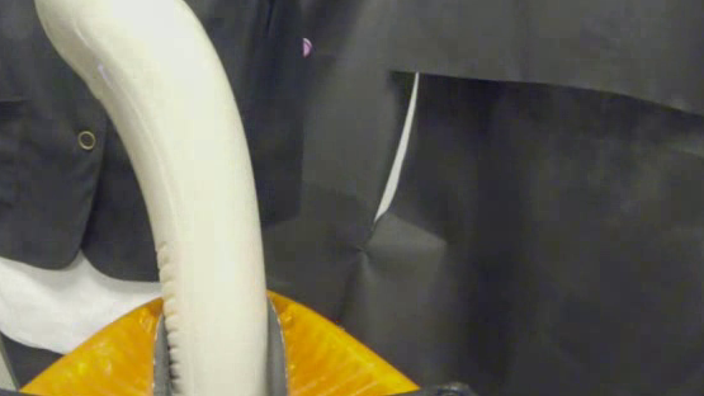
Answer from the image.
Prompt: I want the depth gap: how far behind the black jacket at (37, 92) is the white shirt at (37, 307)?
[a] 62 mm
[b] 118 mm
[c] 227 mm
Response: a

Prompt: I want the depth gap: how far behind the spot at (563, 177) is the spot at (286, 241)?
[a] 655 mm
[b] 448 mm
Response: b

Prompt: I want the depth gap: how far behind the spot at (109, 257) is the spot at (332, 100)?
[a] 2275 mm
[b] 1107 mm
[c] 538 mm
Response: c

Prompt: I want the depth gap: how far behind the spot at (476, 125) is the spot at (303, 278)?
[a] 290 mm
[b] 2109 mm
[c] 561 mm
[d] 1088 mm
Response: a

Prompt: Tell me the distance from the viewpoint to the spot at (299, 102).
[a] 563 mm
[b] 300 mm
Response: a

Prompt: Compute the norm of the vector from the black jacket at (37, 92) to the white shirt at (37, 307).
[a] 3485 mm
[b] 334 mm
[c] 1595 mm
[d] 730 mm
Response: b

Prompt: dist the spot at (109, 257) to the spot at (563, 177)?
[a] 1209 mm
[b] 387 mm
[c] 2137 mm
[d] 684 mm
Response: d

Prompt: Find the real distance, not the image one, between the spot at (303, 278) and the spot at (299, 102).
[a] 6086 mm
[b] 2957 mm
[c] 1437 mm
[d] 698 mm
Response: d

